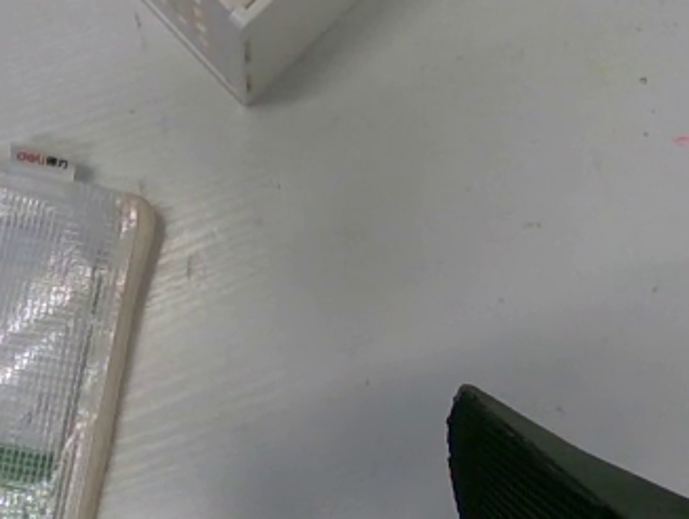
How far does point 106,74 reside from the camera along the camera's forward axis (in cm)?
34.1

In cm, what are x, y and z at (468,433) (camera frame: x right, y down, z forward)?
(2.0, 2.9, 13.8)

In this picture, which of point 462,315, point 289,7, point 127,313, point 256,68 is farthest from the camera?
point 462,315

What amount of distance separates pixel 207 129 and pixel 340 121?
0.056 metres

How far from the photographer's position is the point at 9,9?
33.8 cm

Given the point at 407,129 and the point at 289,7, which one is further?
the point at 407,129

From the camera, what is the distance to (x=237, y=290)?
33.9 centimetres

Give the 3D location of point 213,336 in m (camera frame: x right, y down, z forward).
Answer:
(-0.054, 0.032, 0.336)

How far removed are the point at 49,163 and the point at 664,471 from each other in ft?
0.923

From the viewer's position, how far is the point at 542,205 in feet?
1.171

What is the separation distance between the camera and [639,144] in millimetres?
364

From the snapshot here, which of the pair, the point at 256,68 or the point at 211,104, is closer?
the point at 256,68

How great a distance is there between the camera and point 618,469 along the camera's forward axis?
0.347ft

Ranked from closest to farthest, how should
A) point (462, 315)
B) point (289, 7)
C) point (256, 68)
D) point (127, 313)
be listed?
1. point (289, 7)
2. point (256, 68)
3. point (127, 313)
4. point (462, 315)

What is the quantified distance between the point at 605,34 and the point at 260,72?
0.495 feet

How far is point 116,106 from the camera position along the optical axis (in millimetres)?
340

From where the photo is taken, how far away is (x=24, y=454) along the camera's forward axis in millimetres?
312

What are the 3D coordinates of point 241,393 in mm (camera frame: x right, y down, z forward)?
(-43, 55, 336)

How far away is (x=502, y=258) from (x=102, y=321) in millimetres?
166

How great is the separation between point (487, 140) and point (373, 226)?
0.060m

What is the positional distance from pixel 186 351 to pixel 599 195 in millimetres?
183

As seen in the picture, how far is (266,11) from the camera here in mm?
266

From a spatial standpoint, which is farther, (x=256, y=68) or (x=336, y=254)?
(x=336, y=254)
